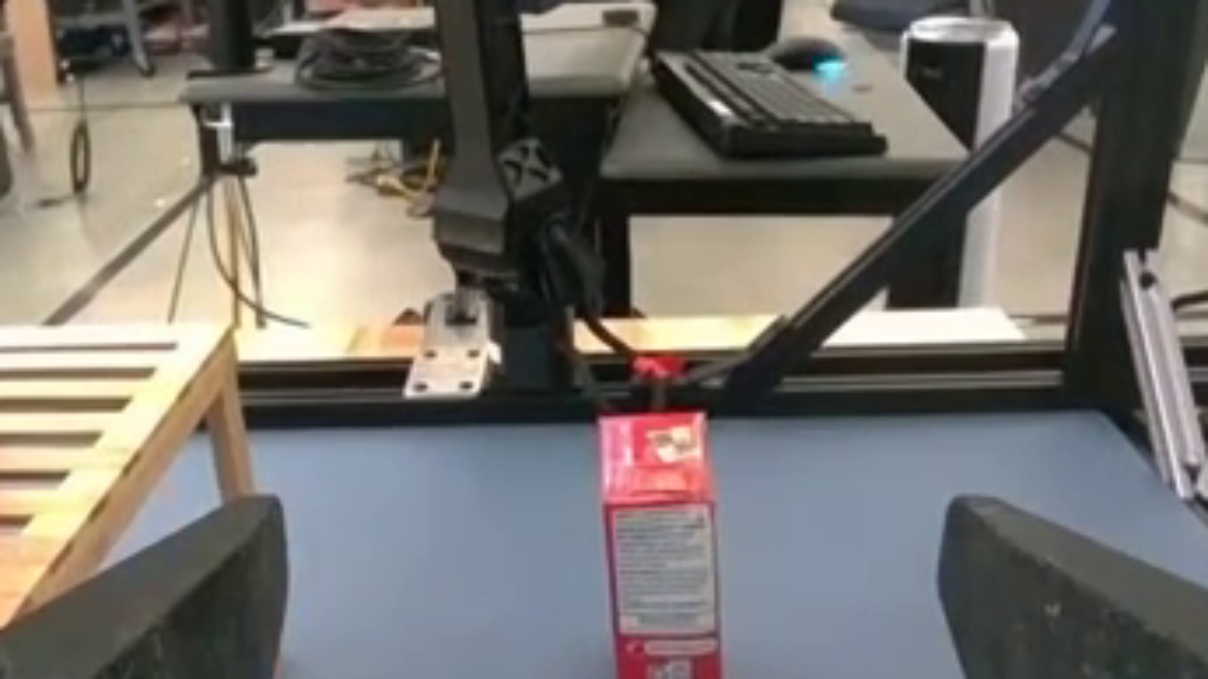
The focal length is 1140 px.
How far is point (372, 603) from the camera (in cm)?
55.8
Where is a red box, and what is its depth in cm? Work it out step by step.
Position in the image: (663, 565)
Opposite edges: (612, 585), (717, 578)
Size in pixels = √((717 - 612)² + (585 - 578)²) = 105 px
True size ≈ 3.9 cm
Distance from the camera = focal length × true size / size in pixels = 1140 × 3.9 / 105 = 42.3 cm
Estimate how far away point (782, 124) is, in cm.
107.6
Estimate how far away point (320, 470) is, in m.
0.69
